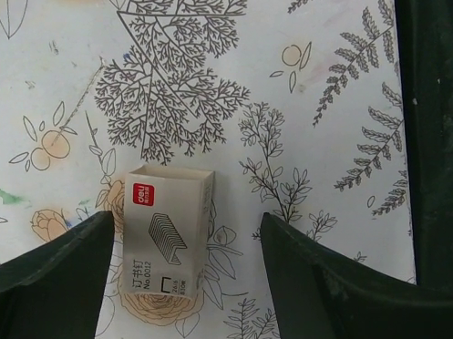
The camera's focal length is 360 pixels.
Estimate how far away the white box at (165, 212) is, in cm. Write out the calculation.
Actual span ~ 5.3 cm
Edges: (158, 293), (170, 166)
Span in the image = sqrt((170 - 158)**2 + (293 - 166)**2) = 128 px
Depth = focal length * actual span / span in the image = 360 * 5.3 / 128 = 14.9 cm
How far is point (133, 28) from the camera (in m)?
0.14
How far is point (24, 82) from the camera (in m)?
0.14
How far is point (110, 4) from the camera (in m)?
0.13
